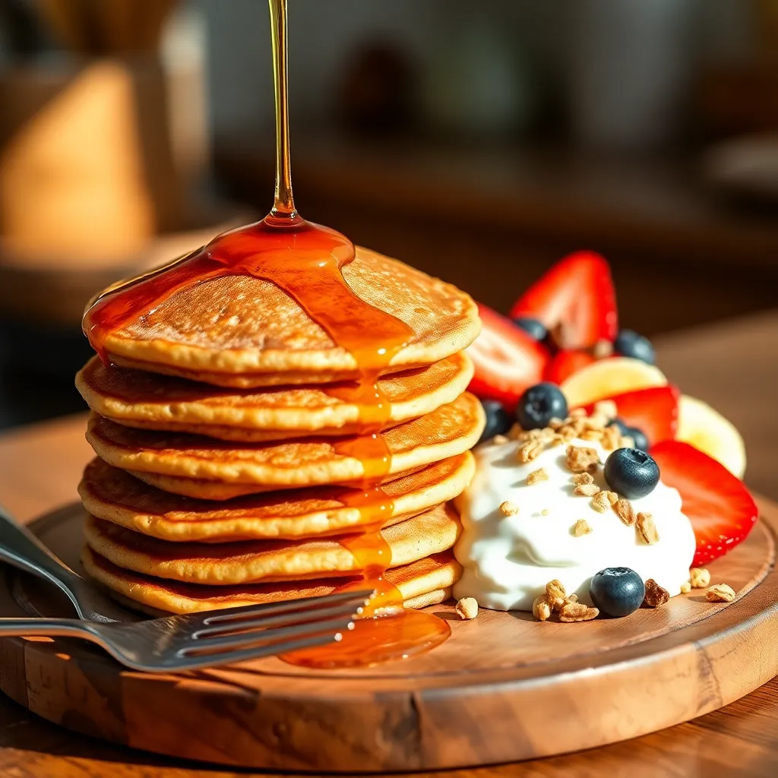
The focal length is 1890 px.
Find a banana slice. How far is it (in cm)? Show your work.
Pixel: (610, 380)
Endpoints: (561, 390), (660, 370)
Apparent span = sqrt((660 - 561)^2 + (390 - 370)^2) = 101 px
Physical span ≈ 3.3 cm
Depth = focal length * physical span / apparent span = 1890 * 3.3 / 101 = 61.8 cm
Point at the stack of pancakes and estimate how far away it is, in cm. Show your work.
Pixel: (276, 444)
Endpoints: (83, 494), (475, 397)
Apparent span = sqrt((475 - 83)^2 + (494 - 397)^2) = 404 px
Physical span ≈ 10.7 cm
Depth = focal length * physical span / apparent span = 1890 * 10.7 / 404 = 50.1 cm
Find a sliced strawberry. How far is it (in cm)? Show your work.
Pixel: (707, 498)
Endpoints: (670, 441), (737, 543)
Apparent span = sqrt((737 - 670)^2 + (543 - 441)^2) = 122 px
Physical span ≈ 3.6 cm
Depth = focal length * physical span / apparent span = 1890 * 3.6 / 122 = 55.8 cm
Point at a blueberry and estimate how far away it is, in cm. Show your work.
Pixel: (630, 472)
Endpoints: (605, 460), (656, 485)
Apparent span = sqrt((656 - 605)^2 + (485 - 460)^2) = 57 px
Physical span ≈ 1.6 cm
Depth = focal length * physical span / apparent span = 1890 * 1.6 / 57 = 53.1 cm
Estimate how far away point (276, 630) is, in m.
0.474
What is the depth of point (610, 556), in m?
0.519
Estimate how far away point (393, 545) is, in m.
0.507
